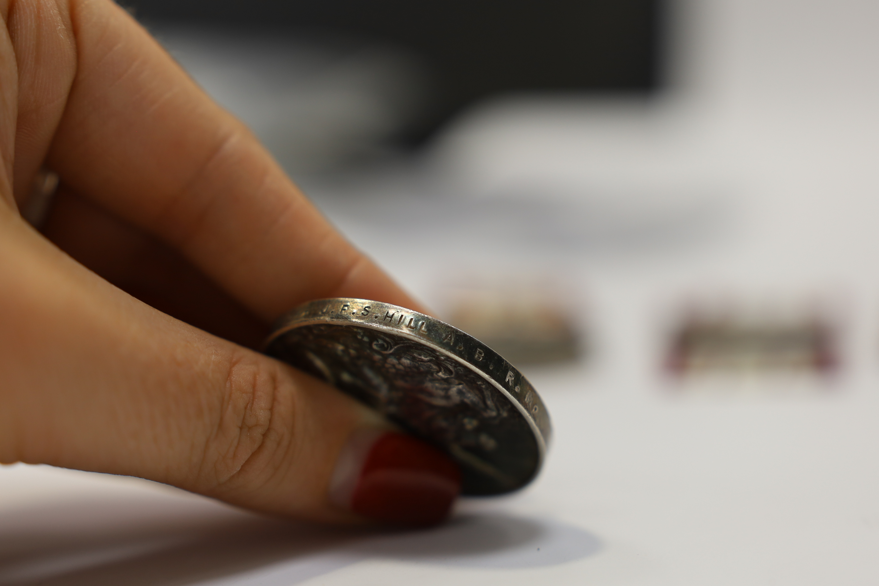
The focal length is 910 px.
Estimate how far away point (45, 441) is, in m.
0.095
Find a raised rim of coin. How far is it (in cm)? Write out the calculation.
Position in the image: (438, 343)
Edge pixels: (314, 300), (551, 427)
Size in pixels = sqrt((551 - 314)^2 + (427 - 300)^2) = 269 px
Physical size ≈ 3.0 cm
Distance = focal length * physical size / size in pixels = 910 * 3.0 / 269 = 10.1 cm
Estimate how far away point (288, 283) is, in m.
0.141
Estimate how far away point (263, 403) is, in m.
0.111
